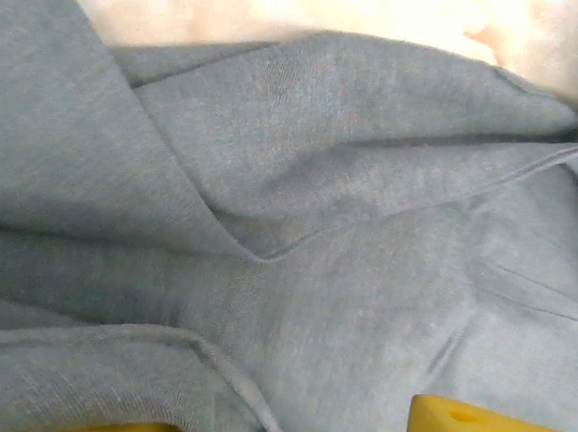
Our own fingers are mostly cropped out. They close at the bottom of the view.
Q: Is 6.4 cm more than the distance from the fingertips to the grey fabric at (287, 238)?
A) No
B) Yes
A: A
